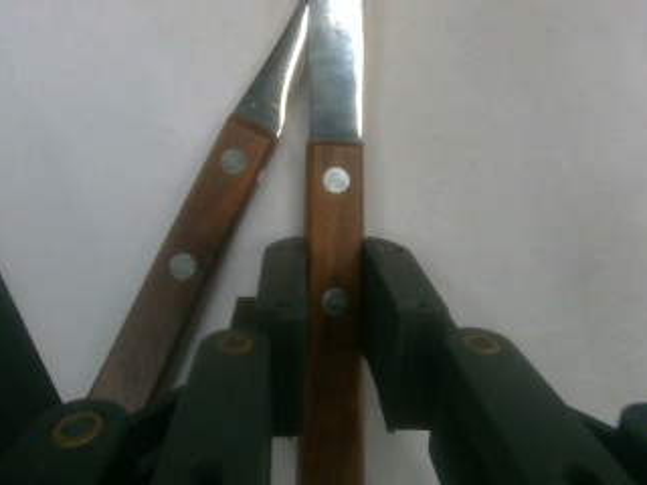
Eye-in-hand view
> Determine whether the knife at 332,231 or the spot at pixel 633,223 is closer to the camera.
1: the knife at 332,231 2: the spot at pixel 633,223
1
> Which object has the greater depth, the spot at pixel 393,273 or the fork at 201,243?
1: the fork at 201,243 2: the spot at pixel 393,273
1
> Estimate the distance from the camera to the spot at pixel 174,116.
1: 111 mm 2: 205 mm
1
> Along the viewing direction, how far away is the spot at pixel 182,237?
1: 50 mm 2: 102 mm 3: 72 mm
2
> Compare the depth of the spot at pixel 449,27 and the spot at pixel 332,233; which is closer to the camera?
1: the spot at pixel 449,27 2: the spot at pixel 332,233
2
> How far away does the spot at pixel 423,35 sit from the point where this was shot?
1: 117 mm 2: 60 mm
1
